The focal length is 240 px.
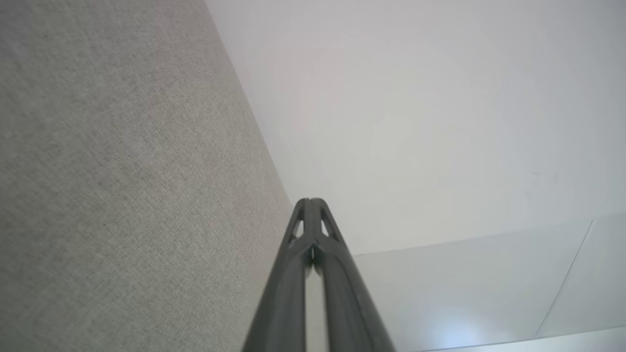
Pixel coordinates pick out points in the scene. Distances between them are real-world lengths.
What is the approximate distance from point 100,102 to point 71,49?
3.1cm

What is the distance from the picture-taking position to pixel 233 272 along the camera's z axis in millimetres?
224

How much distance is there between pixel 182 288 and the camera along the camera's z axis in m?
0.171

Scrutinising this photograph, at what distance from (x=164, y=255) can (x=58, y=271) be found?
0.059 m

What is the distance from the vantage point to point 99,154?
134mm

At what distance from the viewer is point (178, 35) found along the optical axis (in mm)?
227

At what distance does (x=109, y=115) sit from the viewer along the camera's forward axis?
144mm

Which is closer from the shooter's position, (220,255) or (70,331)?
(70,331)

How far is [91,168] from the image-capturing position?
0.129 m

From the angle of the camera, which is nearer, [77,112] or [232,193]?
[77,112]

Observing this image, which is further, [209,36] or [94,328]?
[209,36]

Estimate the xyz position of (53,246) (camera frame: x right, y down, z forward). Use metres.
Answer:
(-0.124, 0.039, 0.108)

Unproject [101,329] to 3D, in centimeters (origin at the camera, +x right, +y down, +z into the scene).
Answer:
(-11.2, 8.8, 12.1)

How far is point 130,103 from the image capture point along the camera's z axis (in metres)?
0.160

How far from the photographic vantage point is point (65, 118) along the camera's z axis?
0.120 m

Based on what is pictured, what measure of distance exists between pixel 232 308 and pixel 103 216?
0.138m

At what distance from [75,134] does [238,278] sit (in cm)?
17.4

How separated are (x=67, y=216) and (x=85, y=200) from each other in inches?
0.46

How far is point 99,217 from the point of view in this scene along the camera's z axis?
0.129 m

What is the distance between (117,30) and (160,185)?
0.374 ft

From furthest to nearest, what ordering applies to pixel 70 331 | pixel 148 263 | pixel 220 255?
pixel 220 255
pixel 148 263
pixel 70 331

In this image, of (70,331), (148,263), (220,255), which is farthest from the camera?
(220,255)

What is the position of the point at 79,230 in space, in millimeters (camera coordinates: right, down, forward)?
(-120, 33, 119)
